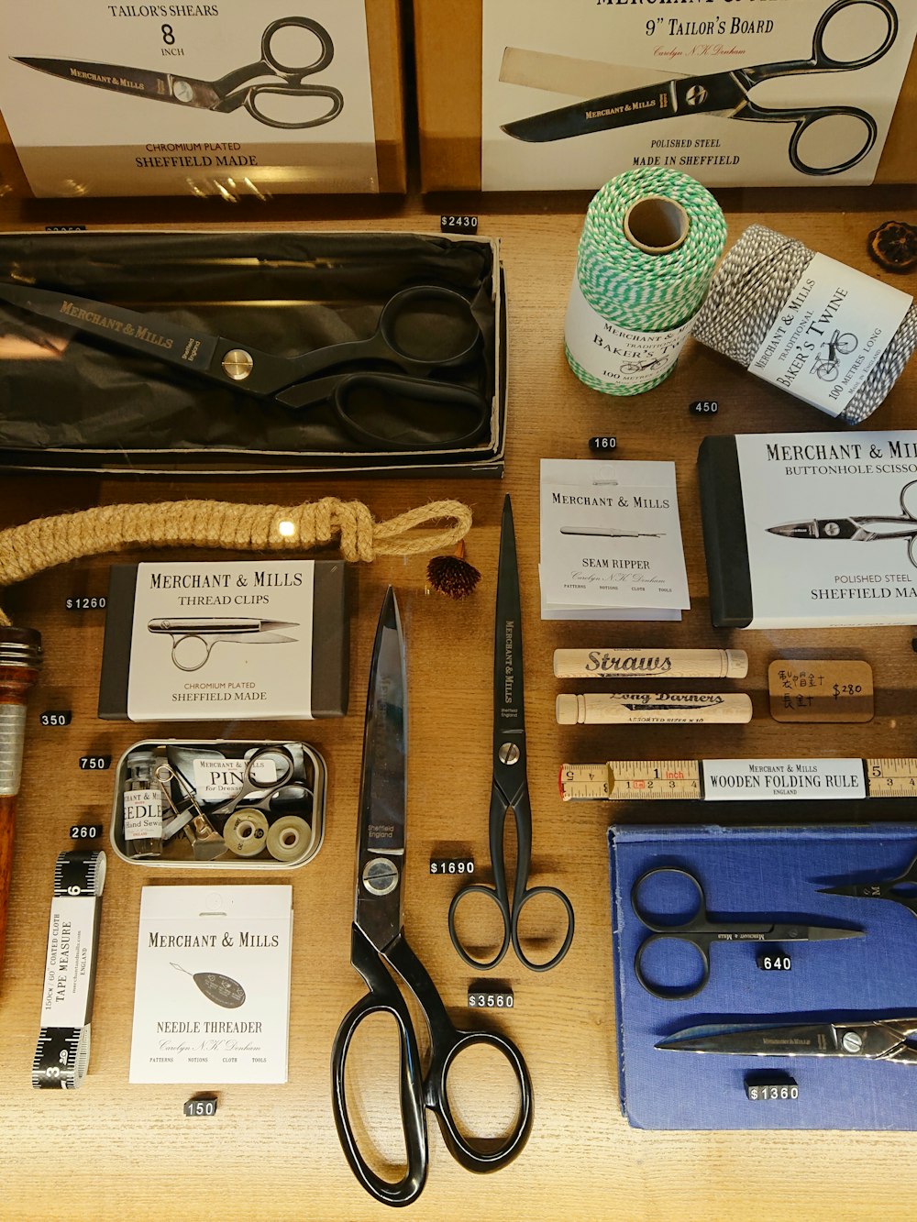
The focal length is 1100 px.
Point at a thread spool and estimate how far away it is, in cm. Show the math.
Pixel: (641, 279)
Edge pixels: (604, 391), (675, 171)
Apparent span = √((675 - 604)² + (391 - 171)²) = 231 px
Physical span ≈ 9.4 cm
Depth = focal length · physical span / apparent span = 1100 · 9.4 / 231 = 44.8 cm
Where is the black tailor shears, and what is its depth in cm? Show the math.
Pixel: (400, 958)
Edge pixels: (391, 587), (420, 1193)
Apparent span = √((420 - 391)² + (1193 - 587)²) = 607 px
Physical span ≈ 26.7 cm
Depth = focal length · physical span / apparent span = 1100 · 26.7 / 607 = 48.4 cm
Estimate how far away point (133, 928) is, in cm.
50.3
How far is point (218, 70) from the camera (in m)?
0.51
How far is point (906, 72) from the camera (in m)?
0.51
